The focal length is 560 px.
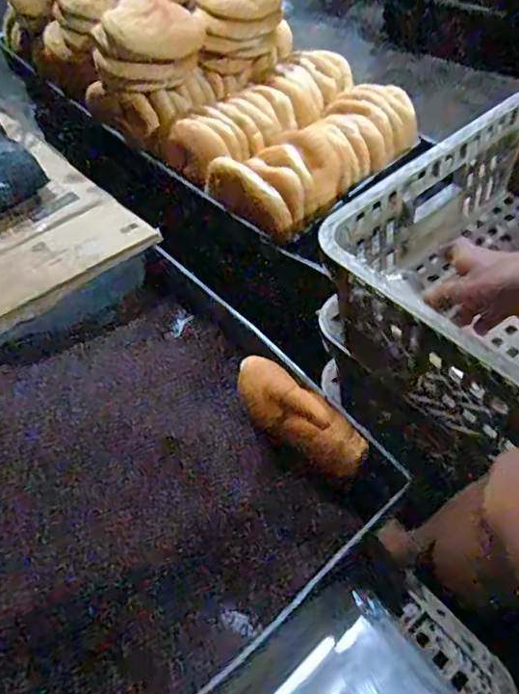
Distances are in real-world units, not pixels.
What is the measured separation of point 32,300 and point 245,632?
44.4 cm

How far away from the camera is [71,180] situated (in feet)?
2.733

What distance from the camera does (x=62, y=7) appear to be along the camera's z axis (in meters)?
0.971

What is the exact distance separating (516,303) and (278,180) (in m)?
0.478

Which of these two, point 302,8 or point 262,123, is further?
point 302,8

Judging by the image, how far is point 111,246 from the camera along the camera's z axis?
2.368 feet

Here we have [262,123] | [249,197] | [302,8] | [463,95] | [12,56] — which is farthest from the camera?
[302,8]

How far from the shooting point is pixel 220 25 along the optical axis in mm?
949

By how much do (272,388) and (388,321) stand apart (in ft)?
0.433

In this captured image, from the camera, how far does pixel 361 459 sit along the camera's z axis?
0.509 meters

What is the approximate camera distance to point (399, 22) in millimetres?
1595

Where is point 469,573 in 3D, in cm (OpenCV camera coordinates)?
(19.7, 21.2, 51.4)

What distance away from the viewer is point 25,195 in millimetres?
793

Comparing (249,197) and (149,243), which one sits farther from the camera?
(249,197)

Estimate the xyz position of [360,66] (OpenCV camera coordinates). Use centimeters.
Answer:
(31.3, -86.3, 171.4)

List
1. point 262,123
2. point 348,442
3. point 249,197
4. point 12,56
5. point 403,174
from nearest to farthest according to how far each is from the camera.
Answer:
point 348,442
point 403,174
point 249,197
point 262,123
point 12,56

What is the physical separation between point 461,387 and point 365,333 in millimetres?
119

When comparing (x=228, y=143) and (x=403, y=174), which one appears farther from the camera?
(x=228, y=143)

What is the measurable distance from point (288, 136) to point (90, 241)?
377 mm

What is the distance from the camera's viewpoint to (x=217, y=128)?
90.6 centimetres

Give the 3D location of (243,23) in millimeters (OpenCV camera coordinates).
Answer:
(-27, -554, 965)

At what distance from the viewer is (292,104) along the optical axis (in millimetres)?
979

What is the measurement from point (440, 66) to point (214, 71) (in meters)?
0.881
